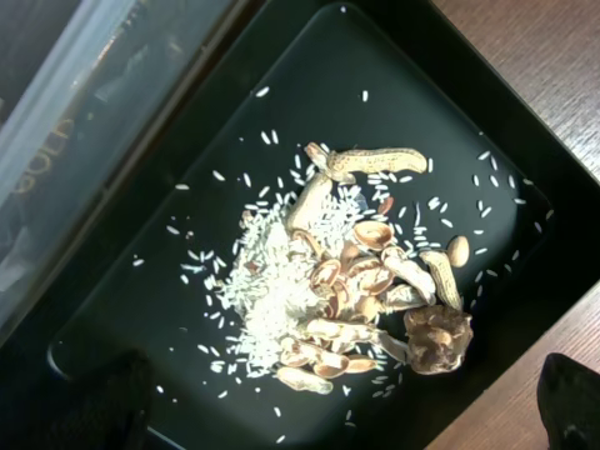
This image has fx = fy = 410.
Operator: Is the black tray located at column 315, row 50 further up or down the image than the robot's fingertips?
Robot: up
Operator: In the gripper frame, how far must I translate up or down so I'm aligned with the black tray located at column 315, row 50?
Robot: up: 0.066 metres
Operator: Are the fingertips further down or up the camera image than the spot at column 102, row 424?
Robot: up
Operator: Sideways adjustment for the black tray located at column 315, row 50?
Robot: left: 0.015 metres
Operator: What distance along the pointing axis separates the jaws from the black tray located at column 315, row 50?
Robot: approximately 0.141 metres
